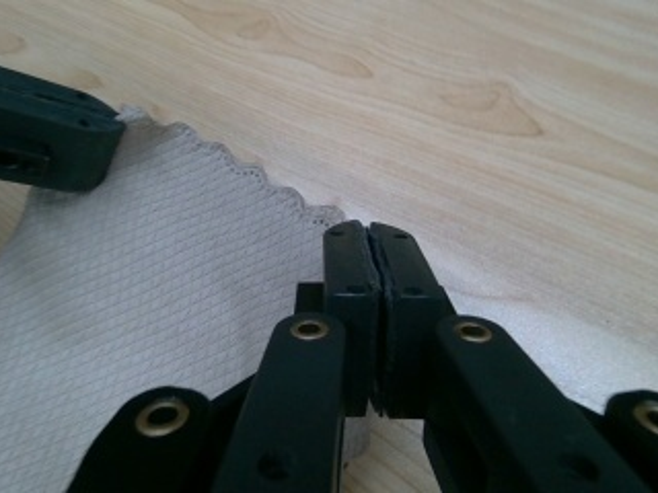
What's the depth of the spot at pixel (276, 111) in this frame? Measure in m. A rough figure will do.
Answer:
Around 0.17 m
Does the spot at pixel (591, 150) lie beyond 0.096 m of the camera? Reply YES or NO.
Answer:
YES
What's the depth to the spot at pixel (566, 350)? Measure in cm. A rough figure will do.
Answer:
Around 12 cm
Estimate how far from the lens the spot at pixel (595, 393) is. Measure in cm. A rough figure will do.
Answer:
Around 12 cm
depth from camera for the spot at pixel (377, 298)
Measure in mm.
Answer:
Around 81 mm
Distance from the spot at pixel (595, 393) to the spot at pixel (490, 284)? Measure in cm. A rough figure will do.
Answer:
Around 4 cm
